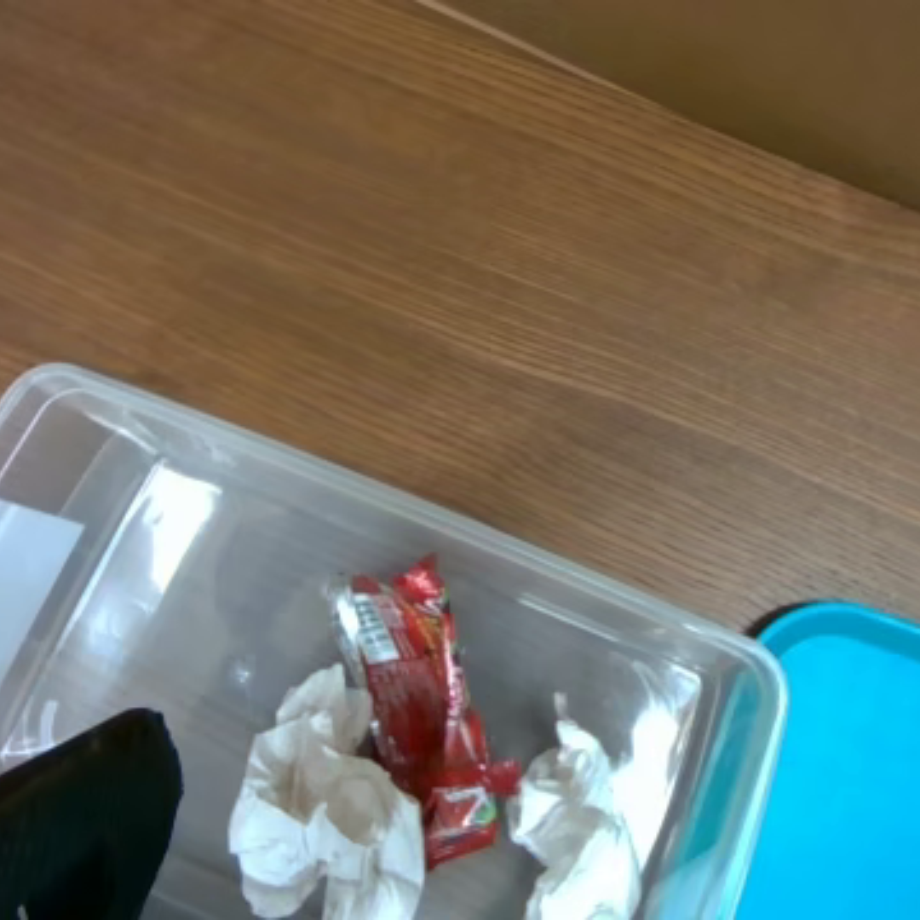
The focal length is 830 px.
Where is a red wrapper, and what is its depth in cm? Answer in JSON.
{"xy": [399, 640], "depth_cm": 36.0}
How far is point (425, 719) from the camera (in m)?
0.353
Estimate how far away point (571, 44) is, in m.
0.471
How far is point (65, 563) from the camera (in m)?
0.377
